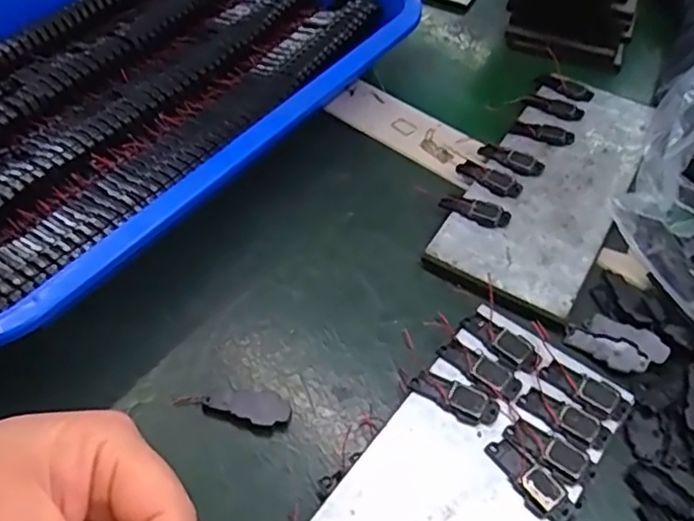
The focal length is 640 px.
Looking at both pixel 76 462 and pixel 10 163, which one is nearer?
pixel 76 462

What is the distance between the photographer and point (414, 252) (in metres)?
0.352

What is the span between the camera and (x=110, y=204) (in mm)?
331

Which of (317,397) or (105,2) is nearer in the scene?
(317,397)

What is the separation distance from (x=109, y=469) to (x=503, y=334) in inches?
7.10

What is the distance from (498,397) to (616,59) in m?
0.302

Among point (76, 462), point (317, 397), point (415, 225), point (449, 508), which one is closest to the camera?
point (76, 462)

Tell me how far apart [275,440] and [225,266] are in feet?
0.339

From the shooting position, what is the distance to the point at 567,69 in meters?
0.450

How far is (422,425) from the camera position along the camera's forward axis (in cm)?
27.7

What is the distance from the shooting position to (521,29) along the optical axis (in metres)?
0.481

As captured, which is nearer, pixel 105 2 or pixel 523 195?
pixel 523 195

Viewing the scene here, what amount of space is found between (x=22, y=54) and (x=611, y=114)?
1.269 feet

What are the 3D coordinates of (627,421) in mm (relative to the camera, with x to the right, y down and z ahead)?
(128, 74, 292)

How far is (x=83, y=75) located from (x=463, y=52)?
0.267 m

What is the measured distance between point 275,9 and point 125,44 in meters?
0.104

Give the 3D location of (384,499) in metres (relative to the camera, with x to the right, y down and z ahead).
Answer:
(0.015, 0.096, 0.257)

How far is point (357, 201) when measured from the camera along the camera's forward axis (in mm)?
376

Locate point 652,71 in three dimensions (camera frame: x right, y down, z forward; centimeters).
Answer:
(21.8, -13.5, 45.6)

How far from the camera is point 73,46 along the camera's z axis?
422 millimetres

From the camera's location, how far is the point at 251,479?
0.904 ft

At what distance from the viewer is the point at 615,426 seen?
0.276 m

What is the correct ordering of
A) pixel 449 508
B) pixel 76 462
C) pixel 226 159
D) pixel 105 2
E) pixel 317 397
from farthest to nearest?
pixel 105 2
pixel 226 159
pixel 317 397
pixel 449 508
pixel 76 462
